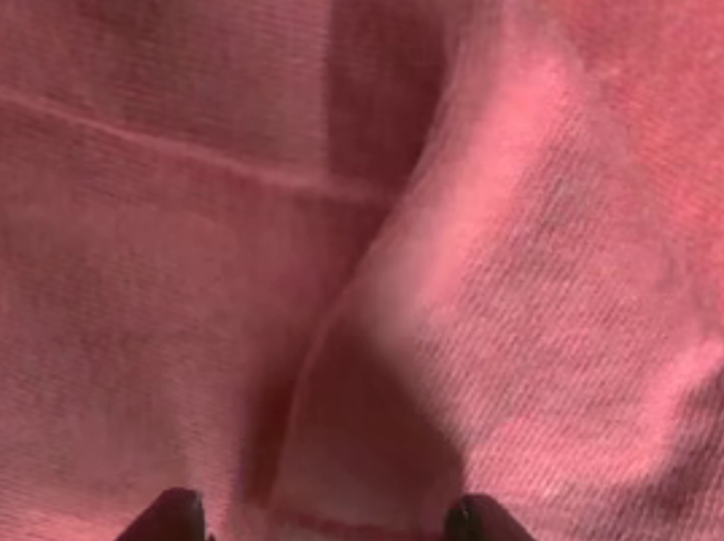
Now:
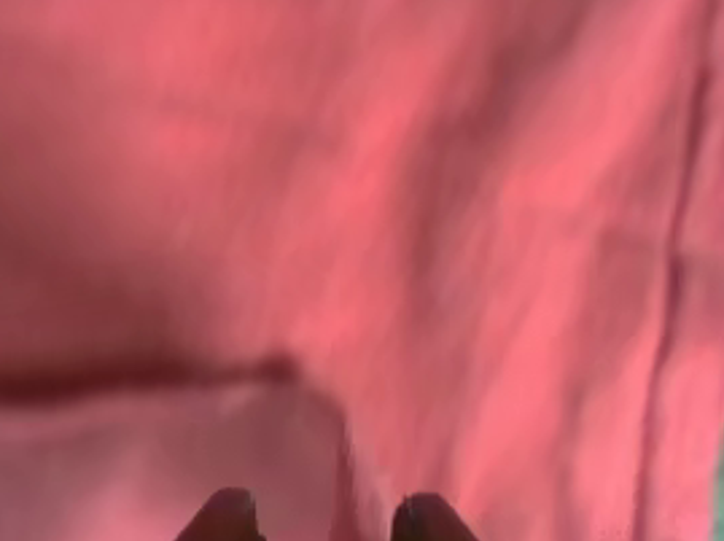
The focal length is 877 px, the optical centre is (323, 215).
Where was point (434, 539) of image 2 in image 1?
on the gripper
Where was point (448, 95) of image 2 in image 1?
out of view
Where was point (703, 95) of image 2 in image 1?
out of view
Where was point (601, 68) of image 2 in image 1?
out of view
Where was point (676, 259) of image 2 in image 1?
out of view
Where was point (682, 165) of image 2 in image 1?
out of view
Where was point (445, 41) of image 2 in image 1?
out of view
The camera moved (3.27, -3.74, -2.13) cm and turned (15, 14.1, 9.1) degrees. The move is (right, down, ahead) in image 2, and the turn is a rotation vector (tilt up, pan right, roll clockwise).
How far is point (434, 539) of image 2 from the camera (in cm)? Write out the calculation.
Same point in image 1: it moves with the camera, so can't triangulate
Estimated depth ≈ 8.2 cm
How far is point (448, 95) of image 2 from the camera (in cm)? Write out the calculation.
Same point in image 1: out of view, so can't triangulate
Estimated depth ≈ 13.2 cm
